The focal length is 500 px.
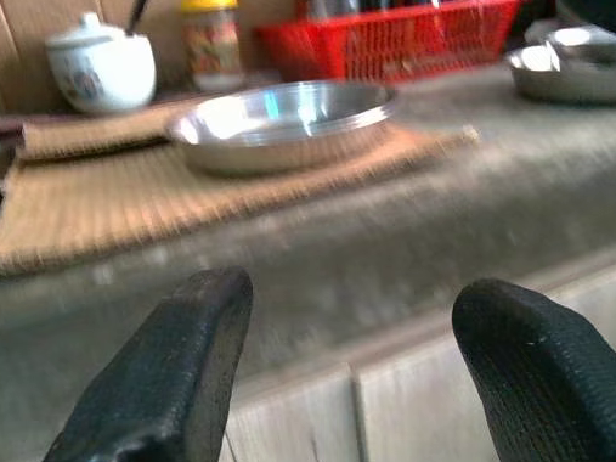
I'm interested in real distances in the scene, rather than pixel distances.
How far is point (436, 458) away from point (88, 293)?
0.27m

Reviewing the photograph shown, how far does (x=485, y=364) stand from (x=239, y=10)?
719mm

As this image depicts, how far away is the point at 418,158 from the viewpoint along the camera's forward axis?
0.965 feet

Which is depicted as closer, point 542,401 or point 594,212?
point 542,401

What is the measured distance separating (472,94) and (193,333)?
1.585 ft

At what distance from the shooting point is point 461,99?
18.70 inches

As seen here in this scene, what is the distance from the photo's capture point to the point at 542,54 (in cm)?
45.1

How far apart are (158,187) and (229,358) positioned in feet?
0.82

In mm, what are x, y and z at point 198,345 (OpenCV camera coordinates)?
(-15, 16, 68)

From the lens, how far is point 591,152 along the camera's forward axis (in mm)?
305

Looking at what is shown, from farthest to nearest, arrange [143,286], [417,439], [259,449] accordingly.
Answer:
[417,439], [259,449], [143,286]

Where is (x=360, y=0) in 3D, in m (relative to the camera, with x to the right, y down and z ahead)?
(0.063, -0.274, 0.596)

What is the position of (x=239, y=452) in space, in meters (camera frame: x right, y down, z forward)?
(-0.039, 0.128, 0.282)

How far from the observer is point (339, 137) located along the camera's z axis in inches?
11.63

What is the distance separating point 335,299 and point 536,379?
19.7 centimetres

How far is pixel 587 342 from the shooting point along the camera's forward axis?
0.07 meters

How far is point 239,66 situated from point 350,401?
0.49 metres

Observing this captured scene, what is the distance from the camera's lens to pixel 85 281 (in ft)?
0.74

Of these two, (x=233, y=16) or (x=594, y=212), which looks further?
(x=233, y=16)

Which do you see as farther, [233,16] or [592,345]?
[233,16]

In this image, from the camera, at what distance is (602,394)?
0.195 feet

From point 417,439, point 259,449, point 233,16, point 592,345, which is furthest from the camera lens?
point 233,16

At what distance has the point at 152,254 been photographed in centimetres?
23.7
